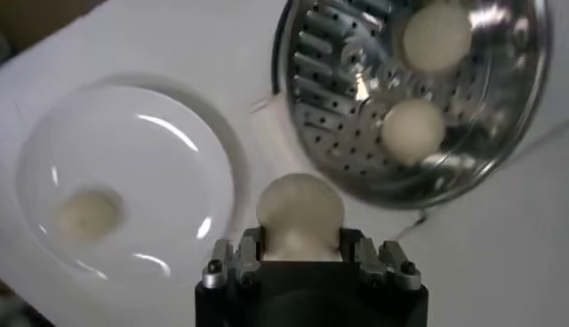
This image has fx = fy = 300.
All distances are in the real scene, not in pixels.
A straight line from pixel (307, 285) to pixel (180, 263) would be 0.42 metres long.
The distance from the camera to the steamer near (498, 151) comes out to 0.33 metres.
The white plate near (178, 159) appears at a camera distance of 0.46 metres.
